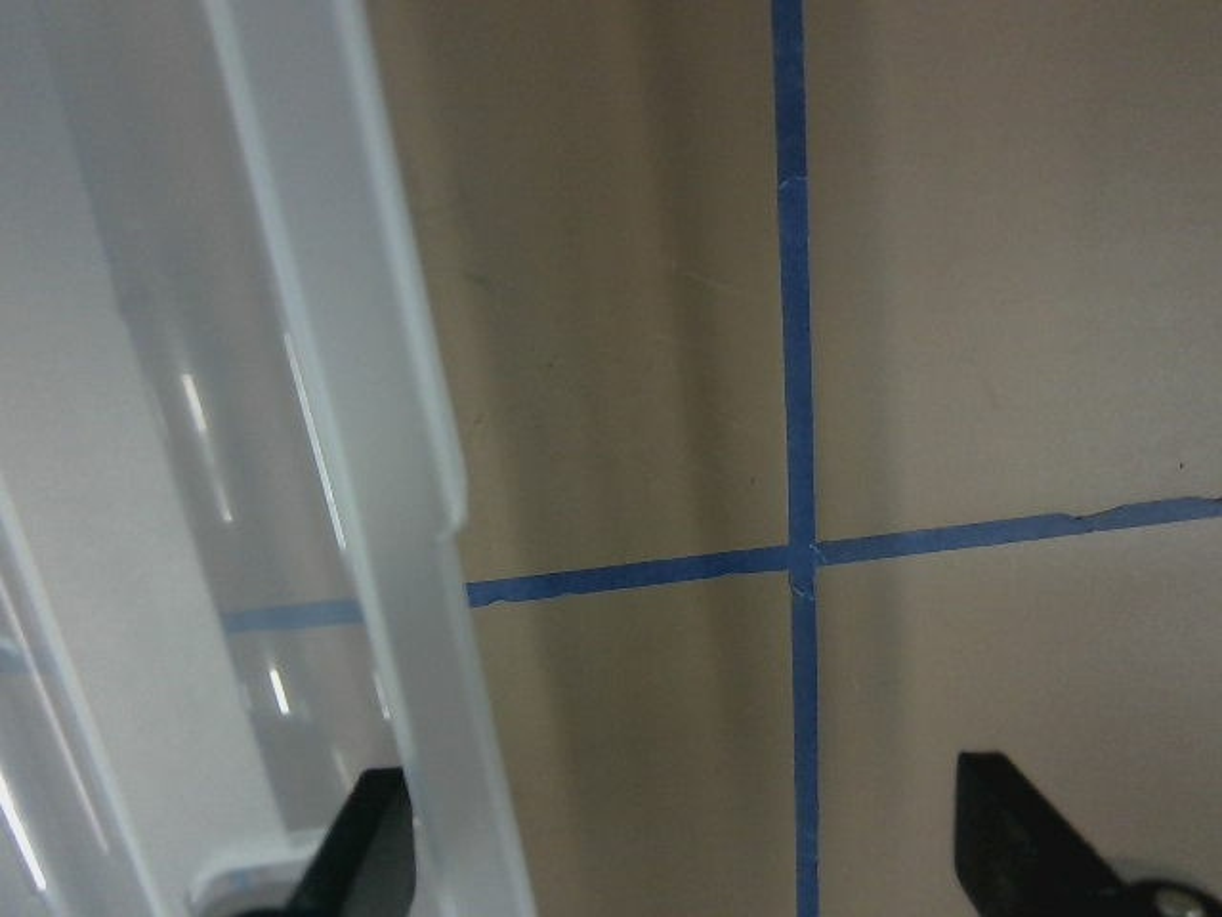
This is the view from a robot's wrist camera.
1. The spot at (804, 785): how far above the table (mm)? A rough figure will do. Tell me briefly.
Its height is 0 millimetres.
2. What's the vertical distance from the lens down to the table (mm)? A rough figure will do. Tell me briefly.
The camera is at 300 millimetres.
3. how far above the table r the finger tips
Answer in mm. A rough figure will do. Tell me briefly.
The tips are 168 millimetres up.
